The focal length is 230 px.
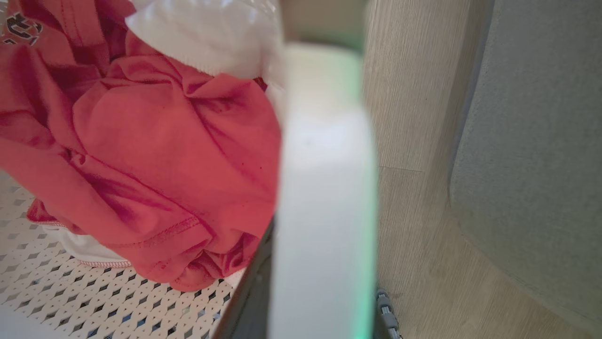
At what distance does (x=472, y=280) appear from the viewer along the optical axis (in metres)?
0.435

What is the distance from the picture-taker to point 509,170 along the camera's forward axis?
8.17 inches

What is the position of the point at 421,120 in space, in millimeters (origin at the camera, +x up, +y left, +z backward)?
(85, -214, -407)

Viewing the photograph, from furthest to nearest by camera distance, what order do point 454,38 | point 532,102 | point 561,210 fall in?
point 454,38, point 532,102, point 561,210

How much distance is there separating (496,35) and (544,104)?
125mm

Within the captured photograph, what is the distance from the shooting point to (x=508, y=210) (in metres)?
0.203

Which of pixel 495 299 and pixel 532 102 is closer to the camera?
pixel 532 102

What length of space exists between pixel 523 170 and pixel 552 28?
127 millimetres

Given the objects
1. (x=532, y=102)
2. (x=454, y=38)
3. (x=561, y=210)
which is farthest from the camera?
(x=454, y=38)

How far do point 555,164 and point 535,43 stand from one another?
12.0 centimetres

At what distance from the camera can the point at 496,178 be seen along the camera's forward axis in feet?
0.719

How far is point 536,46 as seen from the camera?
20.3 cm

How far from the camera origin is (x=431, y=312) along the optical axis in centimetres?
45.1

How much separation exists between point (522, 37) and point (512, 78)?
4.2 centimetres

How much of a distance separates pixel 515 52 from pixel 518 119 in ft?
0.249

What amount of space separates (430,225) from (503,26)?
1.060 feet

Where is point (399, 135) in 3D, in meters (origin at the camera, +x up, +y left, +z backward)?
(0.061, -0.179, -0.421)

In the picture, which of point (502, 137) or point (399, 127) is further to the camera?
point (399, 127)

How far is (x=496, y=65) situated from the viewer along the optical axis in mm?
247

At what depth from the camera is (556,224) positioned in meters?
0.166

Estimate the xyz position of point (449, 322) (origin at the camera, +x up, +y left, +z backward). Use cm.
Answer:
(-30.5, -29.7, -45.0)

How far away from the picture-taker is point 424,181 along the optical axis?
42.3 centimetres

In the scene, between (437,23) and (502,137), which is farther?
(437,23)
